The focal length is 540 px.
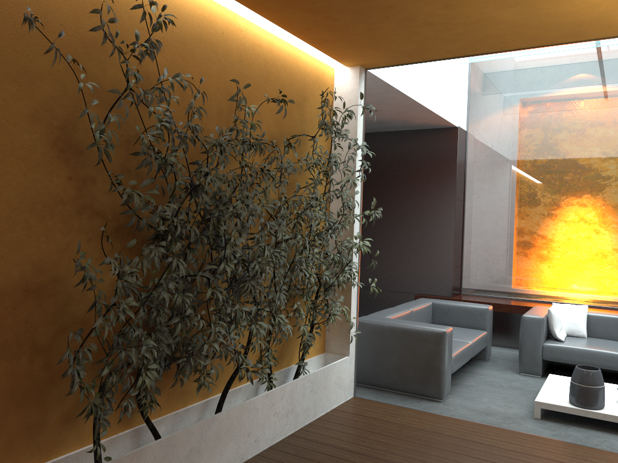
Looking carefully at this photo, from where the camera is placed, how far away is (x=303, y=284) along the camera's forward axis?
4.11 m

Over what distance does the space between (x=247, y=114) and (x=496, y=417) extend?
3214 mm

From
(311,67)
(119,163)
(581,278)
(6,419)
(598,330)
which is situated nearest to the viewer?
(6,419)

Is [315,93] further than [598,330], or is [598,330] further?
[598,330]

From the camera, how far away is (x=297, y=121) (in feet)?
14.3

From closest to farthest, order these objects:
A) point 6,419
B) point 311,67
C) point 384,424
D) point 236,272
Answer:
point 6,419 → point 236,272 → point 384,424 → point 311,67

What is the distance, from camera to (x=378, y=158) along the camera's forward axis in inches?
319

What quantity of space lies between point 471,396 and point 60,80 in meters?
4.32

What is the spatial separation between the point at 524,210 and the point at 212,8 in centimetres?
556

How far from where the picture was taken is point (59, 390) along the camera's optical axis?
2.60 m

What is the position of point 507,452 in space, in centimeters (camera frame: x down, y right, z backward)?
(156, 140, -378)

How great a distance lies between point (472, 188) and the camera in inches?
309

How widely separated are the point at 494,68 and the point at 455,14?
4585 millimetres

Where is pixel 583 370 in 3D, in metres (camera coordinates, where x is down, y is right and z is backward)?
(1.14, 2.25, -4.38)

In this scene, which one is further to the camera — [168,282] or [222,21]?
[222,21]

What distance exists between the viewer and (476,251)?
7.82 metres

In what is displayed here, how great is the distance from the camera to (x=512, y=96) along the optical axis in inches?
298

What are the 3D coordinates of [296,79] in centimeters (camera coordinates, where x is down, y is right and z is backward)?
(-123, -10, -433)

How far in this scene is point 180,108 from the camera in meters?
3.23

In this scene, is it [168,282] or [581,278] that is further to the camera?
[581,278]

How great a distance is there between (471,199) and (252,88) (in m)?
4.93

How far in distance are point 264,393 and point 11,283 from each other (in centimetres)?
187

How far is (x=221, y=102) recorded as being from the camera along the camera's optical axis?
3.55m
